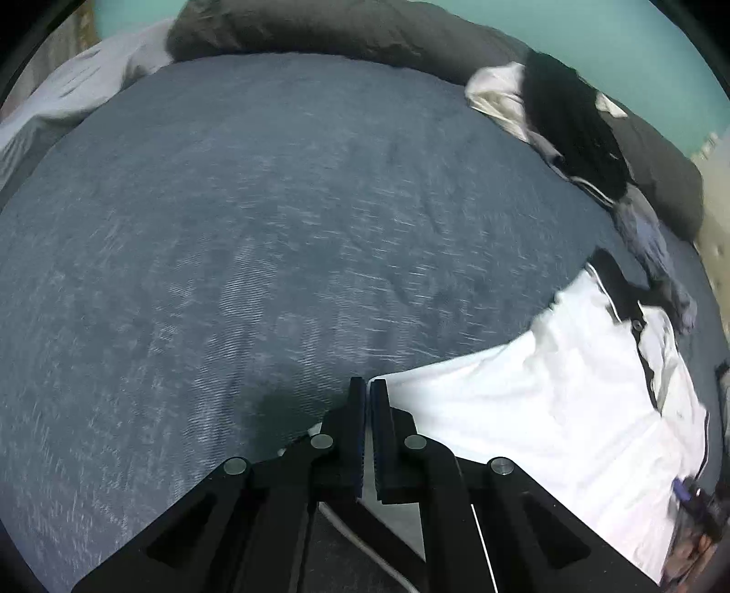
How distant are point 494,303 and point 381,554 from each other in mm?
183

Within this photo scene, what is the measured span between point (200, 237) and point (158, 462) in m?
0.15

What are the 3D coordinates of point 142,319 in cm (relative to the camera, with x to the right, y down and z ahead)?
(-14.5, 0.5, 14.2)

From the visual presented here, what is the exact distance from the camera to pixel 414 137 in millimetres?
295

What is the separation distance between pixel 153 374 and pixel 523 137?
60.1cm

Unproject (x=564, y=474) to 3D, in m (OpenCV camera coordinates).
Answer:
(0.145, 0.118, 0.141)

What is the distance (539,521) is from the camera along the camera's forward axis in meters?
0.04

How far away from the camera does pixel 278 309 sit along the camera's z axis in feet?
0.54

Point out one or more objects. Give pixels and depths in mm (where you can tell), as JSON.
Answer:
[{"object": "white polo shirt", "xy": [547, 410], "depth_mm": 160}, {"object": "grey bolster", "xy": [319, 27]}, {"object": "blue bedcover", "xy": [227, 227], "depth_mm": 186}]

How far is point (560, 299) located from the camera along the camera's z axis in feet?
0.68

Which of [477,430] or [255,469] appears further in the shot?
[477,430]

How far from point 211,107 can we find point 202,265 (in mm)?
285

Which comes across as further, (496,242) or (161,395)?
(496,242)

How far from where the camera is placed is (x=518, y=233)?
0.24 metres

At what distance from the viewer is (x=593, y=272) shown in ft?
0.79

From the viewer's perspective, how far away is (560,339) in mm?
187

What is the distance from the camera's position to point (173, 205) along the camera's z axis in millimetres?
186

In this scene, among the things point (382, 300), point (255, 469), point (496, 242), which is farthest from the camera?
point (496, 242)
